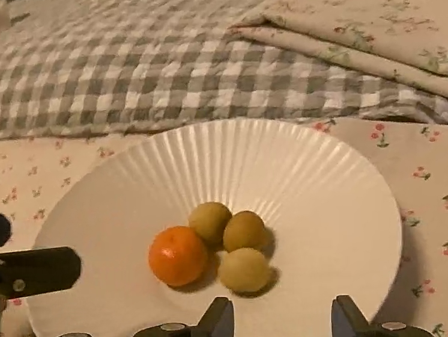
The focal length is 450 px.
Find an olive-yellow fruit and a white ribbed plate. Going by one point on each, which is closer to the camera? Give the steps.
Olive-yellow fruit: at (244, 271), depth ≈ 23.9 cm
White ribbed plate: at (330, 210), depth ≈ 26.4 cm
Depths: 23.9 < 26.4
Closer to the camera: olive-yellow fruit
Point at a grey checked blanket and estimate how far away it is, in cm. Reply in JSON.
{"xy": [137, 50], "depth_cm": 42.1}
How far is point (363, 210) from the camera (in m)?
0.25
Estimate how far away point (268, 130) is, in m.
0.31
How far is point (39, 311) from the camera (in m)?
0.20
